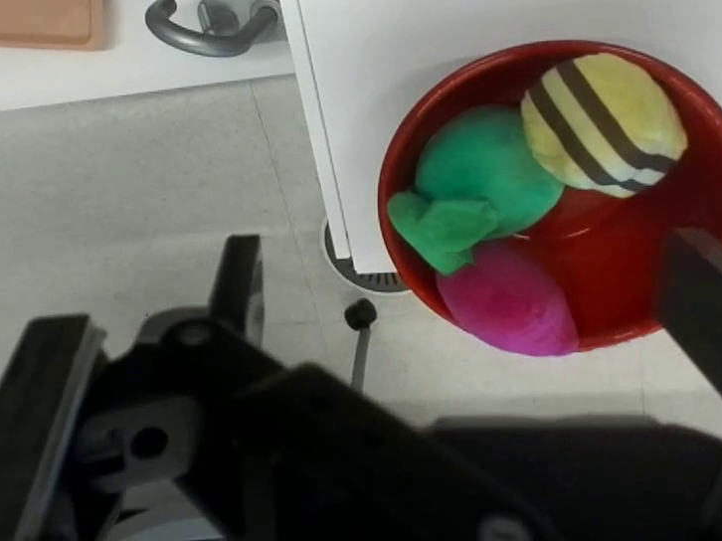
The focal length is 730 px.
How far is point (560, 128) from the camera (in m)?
0.273
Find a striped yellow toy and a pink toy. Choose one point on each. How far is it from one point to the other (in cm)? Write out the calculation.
Striped yellow toy: at (605, 134), depth ≈ 26.5 cm
Pink toy: at (503, 295), depth ≈ 32.8 cm
Difference in the image plane ≈ 7.2 cm
Depth difference = 32.8 - 26.5 = 6.3 cm
Straight-line distance = √(difference in the image plane² + depth difference²) = √(7.2² + 6.3²) = 9.6 cm
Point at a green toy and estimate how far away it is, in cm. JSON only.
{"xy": [485, 191], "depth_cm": 31.8}
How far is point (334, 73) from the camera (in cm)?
38.0
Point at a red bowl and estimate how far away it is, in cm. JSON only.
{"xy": [596, 241], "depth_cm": 38.1}
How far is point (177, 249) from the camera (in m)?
1.511
